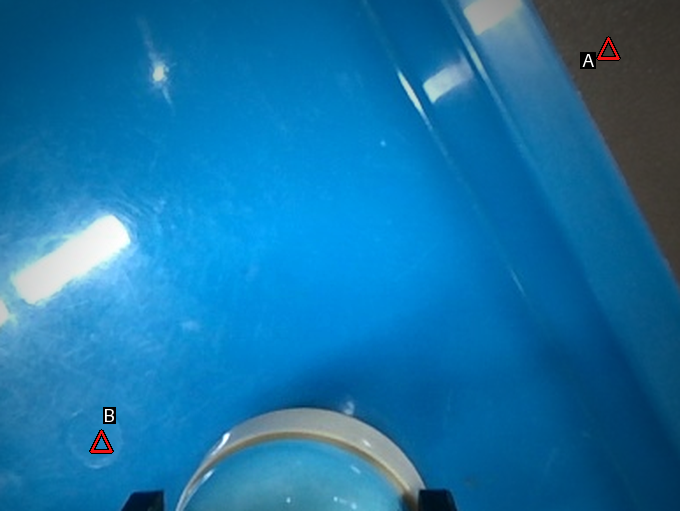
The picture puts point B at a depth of 174 mm.
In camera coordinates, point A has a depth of 152 mm.
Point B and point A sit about 156 mm from each other.
